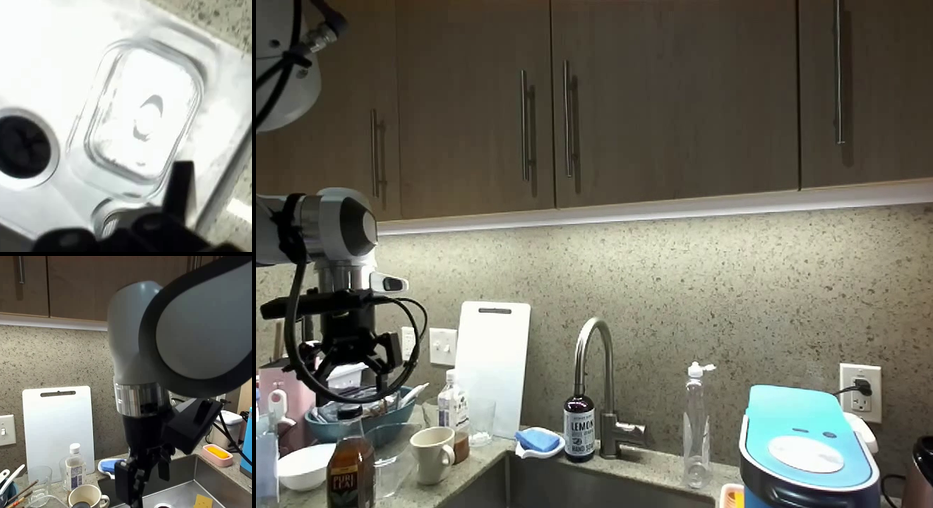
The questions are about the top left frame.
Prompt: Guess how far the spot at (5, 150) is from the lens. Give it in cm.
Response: 69.8 centimetres

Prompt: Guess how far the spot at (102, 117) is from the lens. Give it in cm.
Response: 63.9 centimetres

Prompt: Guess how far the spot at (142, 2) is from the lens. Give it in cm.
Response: 58.8 centimetres

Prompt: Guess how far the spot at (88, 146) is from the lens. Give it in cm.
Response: 65.7 centimetres

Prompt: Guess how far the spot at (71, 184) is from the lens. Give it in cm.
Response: 68.1 centimetres

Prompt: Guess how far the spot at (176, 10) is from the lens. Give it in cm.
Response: 42.2 centimetres

